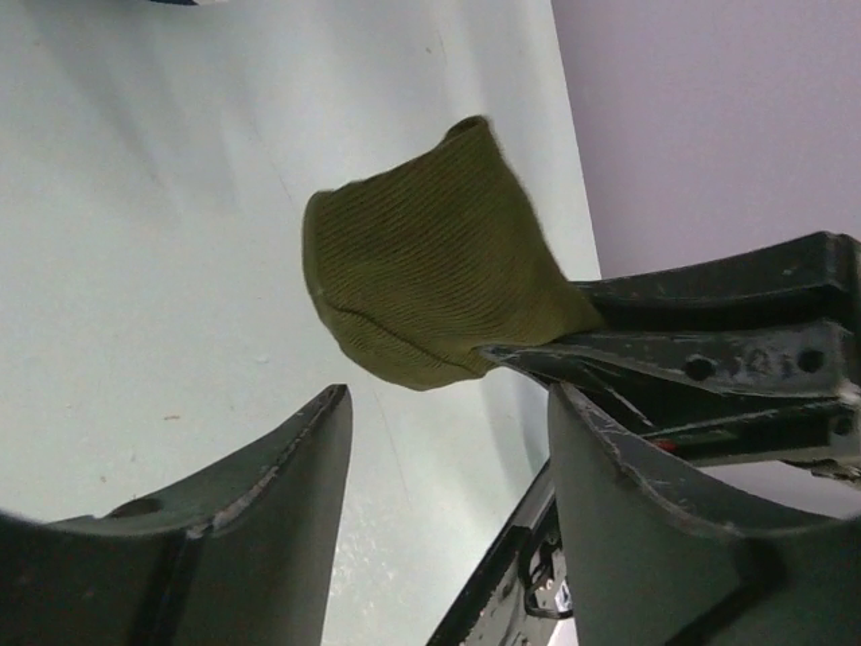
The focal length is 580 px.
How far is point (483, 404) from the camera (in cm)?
48.5
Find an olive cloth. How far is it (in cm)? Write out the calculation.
Position in the image: (433, 276)
Edges: (325, 326), (536, 220)
Size in the image = √((536 − 325)² + (326 − 220)²) = 236 px
Actual size ≈ 8.1 cm
Distance = focal length × actual size / size in the image = 580 × 8.1 / 236 = 19.9 cm
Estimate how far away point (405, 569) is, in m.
0.392
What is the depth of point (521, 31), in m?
0.562
